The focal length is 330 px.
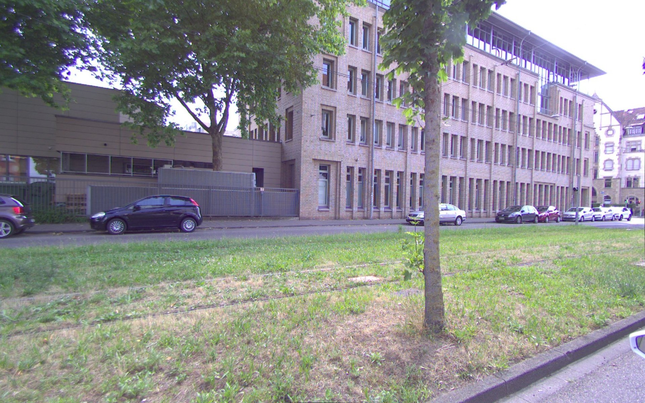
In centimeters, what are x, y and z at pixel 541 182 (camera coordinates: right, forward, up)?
(2442, 3740, 235)

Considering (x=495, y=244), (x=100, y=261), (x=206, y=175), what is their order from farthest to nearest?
(x=206, y=175), (x=495, y=244), (x=100, y=261)

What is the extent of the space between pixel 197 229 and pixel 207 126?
25.3ft

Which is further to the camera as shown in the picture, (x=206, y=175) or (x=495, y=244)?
(x=206, y=175)

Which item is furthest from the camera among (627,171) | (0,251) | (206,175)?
(627,171)

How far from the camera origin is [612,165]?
69371 mm

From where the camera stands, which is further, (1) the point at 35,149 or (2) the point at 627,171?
(2) the point at 627,171

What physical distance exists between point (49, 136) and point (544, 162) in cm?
4586

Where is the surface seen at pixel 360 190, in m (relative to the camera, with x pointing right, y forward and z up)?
(2.61, 24.47, 0.97)

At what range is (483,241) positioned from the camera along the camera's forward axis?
10874mm

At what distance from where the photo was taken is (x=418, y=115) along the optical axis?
343 centimetres

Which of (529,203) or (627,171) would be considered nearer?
(529,203)

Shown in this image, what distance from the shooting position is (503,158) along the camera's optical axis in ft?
110

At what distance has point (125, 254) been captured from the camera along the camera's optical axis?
289 inches

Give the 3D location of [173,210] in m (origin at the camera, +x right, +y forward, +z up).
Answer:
(-6.08, 13.29, -0.27)

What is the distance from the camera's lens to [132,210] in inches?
495

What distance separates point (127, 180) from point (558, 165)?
4509cm

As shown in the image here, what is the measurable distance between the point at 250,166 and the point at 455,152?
18.1 metres

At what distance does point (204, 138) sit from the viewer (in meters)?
21.1

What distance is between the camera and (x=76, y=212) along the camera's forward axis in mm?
15329

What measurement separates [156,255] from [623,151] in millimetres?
90693

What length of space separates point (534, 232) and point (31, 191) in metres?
25.2

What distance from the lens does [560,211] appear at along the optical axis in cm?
3328
